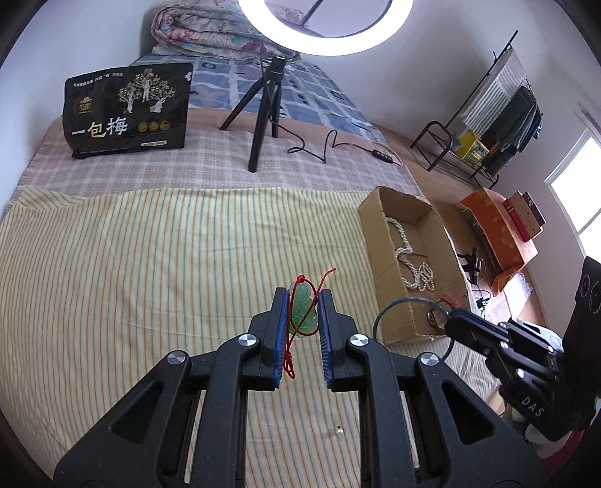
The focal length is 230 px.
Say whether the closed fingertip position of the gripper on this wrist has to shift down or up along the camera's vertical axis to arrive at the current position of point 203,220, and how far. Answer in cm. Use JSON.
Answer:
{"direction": "up", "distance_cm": 5.7}

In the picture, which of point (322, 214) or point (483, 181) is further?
point (483, 181)

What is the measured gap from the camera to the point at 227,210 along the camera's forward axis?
31.1 cm

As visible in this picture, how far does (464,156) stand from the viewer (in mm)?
1719

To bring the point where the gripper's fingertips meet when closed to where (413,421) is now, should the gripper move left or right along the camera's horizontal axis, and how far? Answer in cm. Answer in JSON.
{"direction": "right", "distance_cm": 3.7}

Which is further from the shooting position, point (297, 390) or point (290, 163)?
point (290, 163)

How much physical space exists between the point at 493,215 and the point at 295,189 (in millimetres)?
1654

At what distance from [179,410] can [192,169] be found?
1.144 ft

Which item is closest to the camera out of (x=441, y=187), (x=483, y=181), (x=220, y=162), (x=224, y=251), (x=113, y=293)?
(x=113, y=293)

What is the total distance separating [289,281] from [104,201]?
0.28m

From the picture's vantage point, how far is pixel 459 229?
1344 millimetres

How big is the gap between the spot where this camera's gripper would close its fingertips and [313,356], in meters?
0.15

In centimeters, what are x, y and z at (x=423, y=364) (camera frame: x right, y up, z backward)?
(4.1, -4.3, -6.1)

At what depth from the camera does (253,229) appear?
30.7 cm

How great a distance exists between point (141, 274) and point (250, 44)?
3.416ft

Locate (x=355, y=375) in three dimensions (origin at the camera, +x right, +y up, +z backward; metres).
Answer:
(0.018, -0.046, -0.066)

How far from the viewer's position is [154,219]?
0.26 metres

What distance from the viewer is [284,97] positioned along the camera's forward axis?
2.194 feet

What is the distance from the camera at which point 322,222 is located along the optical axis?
0.37 m

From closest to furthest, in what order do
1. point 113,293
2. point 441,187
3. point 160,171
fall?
point 113,293
point 160,171
point 441,187

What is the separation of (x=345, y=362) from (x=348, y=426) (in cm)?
22.6

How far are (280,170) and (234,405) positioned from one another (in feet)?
1.30

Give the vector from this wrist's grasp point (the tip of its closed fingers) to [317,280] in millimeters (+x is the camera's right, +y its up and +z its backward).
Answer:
(22, -22, -173)

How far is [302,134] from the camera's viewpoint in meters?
0.51

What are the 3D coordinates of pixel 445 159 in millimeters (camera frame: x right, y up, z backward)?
(1598, 858, -2105)

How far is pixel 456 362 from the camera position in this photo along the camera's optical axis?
30.6 cm
